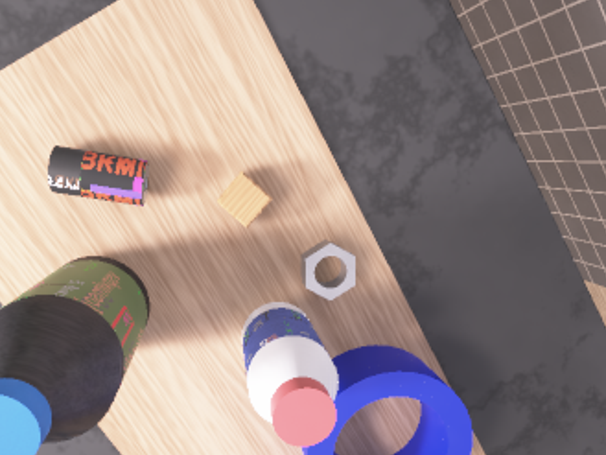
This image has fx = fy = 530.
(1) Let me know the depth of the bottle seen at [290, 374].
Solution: 10 inches or so.
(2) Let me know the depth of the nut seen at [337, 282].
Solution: 13 inches or so.
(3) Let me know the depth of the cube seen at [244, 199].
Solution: 12 inches or so.
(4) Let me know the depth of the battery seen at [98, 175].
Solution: 12 inches or so.
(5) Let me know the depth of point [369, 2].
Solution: 13 inches or so.
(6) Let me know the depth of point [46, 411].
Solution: 7 inches or so.
